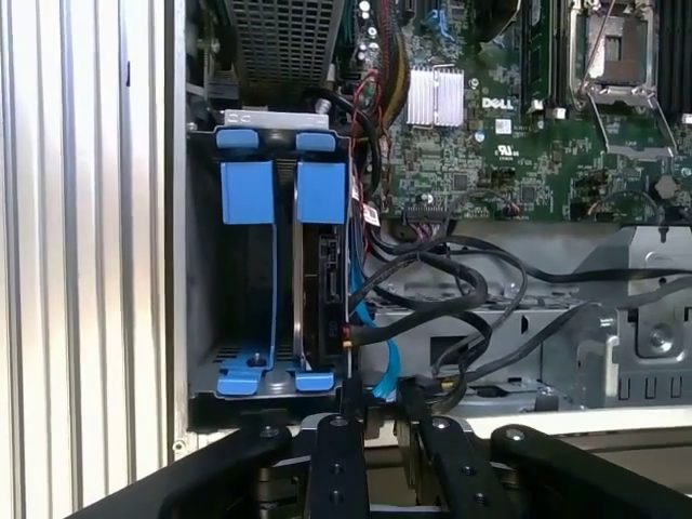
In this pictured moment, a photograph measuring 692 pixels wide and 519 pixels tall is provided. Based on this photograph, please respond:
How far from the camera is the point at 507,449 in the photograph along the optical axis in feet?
0.348

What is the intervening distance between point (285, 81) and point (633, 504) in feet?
0.881

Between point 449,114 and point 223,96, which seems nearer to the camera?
point 223,96

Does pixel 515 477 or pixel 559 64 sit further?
pixel 559 64

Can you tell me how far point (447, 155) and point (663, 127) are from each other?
0.625ft

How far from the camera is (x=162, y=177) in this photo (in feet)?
1.068

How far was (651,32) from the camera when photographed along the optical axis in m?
0.355

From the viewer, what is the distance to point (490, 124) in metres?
0.339

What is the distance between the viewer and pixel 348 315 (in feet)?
0.633

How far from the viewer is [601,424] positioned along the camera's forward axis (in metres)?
0.195

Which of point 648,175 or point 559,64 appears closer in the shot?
point 559,64

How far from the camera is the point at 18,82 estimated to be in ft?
1.003

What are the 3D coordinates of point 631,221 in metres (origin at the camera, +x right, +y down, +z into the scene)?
(0.242, -0.037, 0.358)

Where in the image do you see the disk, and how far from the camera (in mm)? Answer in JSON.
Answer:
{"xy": [328, 276], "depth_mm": 192}

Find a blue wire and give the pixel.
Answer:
(368,323)

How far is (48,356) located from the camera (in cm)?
31.3

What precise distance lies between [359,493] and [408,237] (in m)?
0.262

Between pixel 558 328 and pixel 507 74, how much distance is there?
8.33 inches

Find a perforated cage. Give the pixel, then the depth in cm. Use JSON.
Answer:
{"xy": [287, 43], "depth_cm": 22.5}

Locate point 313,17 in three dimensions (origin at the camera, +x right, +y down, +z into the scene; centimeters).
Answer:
(-1.5, -11.7, 20.2)
